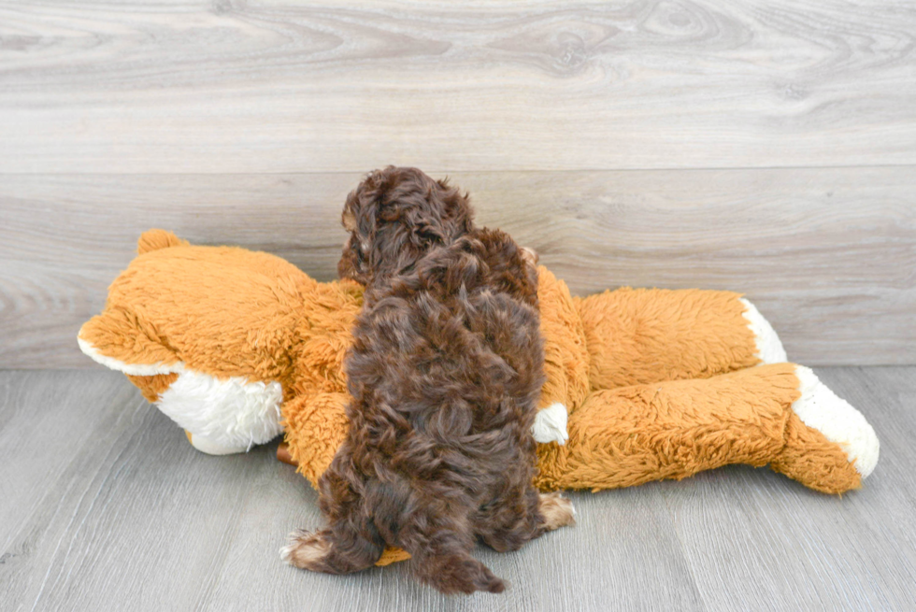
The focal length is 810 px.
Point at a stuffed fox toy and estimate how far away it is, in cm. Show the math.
Location: (594, 370)
Edges: (84, 325), (869, 426)
Span in pixels = √((869 - 84)² + (426 - 325)²) = 791 px
True span ≈ 63.0 cm
Depth = focal length × true span / span in pixels = 810 × 63.0 / 791 = 64.5 cm
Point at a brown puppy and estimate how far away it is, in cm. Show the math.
Location: (436, 391)
Edges: (432, 582), (439, 182)
Span in pixels = √((439 - 432)² + (582 - 182)²) = 400 px
True span ≈ 27.8 cm
Depth = focal length × true span / span in pixels = 810 × 27.8 / 400 = 56.3 cm
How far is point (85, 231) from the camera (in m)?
0.76
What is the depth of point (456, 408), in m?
0.54
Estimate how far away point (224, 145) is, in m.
0.72
